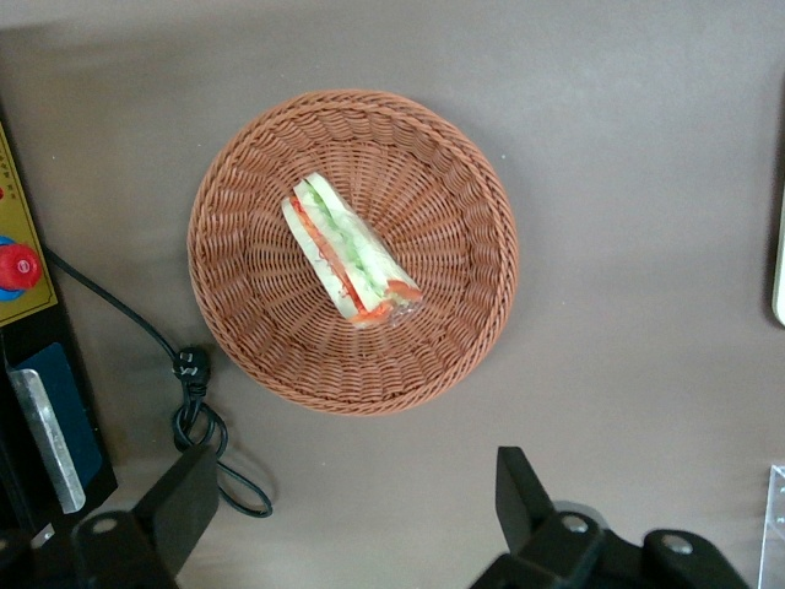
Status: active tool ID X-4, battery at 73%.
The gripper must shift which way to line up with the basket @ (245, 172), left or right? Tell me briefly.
left
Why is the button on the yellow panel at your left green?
It isn't green; it's red.
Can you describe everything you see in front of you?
A round wicker basket holding a wrapped sandwich sits on a plain grey surface. To the left are a yellow panel with a red button, a black cable and some dark equipment, and your black gripper fingers show along the bottom. Parts of a white object and a clear object are just visible at the right edge.
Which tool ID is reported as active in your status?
The active tool ID is X-4.
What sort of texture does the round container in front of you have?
It has a woven, wicker-like texture.
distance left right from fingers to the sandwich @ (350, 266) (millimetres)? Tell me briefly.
22 mm to the left, roughly.
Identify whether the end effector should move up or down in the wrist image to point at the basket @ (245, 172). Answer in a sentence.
Go up.
